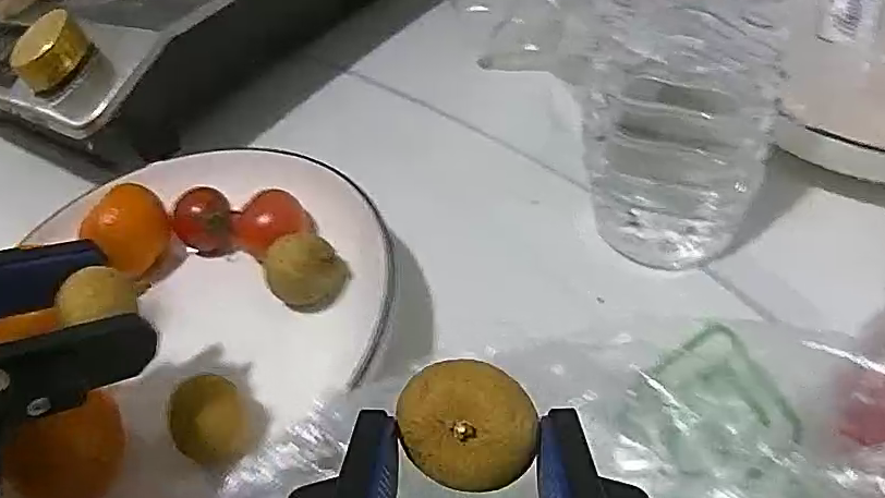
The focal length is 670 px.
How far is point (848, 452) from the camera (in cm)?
14.6
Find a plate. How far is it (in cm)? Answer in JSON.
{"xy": [216, 318], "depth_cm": 23.7}
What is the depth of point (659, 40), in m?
0.187
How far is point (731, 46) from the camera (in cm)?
18.0
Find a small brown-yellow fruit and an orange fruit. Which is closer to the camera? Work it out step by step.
Small brown-yellow fruit: pixel (464, 422), depth ~ 11.3 cm
Orange fruit: pixel (59, 461), depth ~ 16.2 cm
Comparison: 11.3 < 16.2
Closer: small brown-yellow fruit
